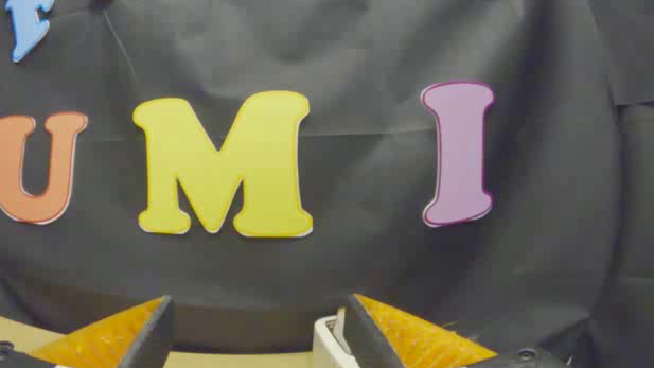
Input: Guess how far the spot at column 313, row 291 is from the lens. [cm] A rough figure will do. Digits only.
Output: 63
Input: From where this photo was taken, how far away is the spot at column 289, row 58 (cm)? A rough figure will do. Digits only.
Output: 64
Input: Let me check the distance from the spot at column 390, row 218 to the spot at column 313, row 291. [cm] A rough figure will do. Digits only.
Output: 21
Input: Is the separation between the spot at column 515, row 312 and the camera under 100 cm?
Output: Yep.
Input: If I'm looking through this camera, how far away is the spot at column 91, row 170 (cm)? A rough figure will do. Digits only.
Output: 62
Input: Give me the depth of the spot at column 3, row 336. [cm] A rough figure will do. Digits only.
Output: 51
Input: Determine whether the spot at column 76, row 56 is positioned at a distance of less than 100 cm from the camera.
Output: Yep.
